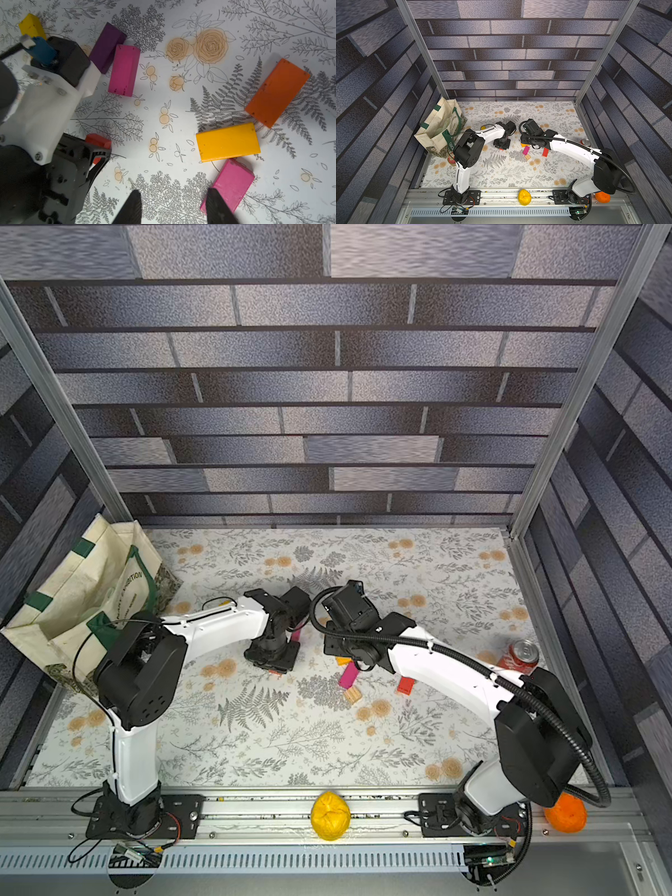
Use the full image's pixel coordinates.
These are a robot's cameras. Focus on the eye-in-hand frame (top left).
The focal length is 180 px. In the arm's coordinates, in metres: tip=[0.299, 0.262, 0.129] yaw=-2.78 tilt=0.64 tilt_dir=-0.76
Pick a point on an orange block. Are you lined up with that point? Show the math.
Orange block: at (275, 92)
Where the gripper would land if it went straight down: (202, 159)
Error right in the image ~ 0.073 m
Error up in the image ~ 0.065 m
Image right, in the arm's axes = (cos(yaw), sin(yaw)) = (cos(-2.78), sin(-2.78)) = (-0.935, -0.354)
Image up, in the arm's axes = (-sin(yaw), cos(yaw)) = (0.354, -0.935)
Move = error right * image right + error up * image up = 0.073 * (-0.935, -0.354) + 0.065 * (0.354, -0.935) = (-0.045, -0.087) m
Target = tip + move = (0.299, 0.262) + (-0.045, -0.087) = (0.254, 0.175) m
Distance to move = sqrt((-0.045)**2 + (-0.087)**2) = 0.098 m
Lined up (within 0.02 m)? 0.098 >= 0.02, so no
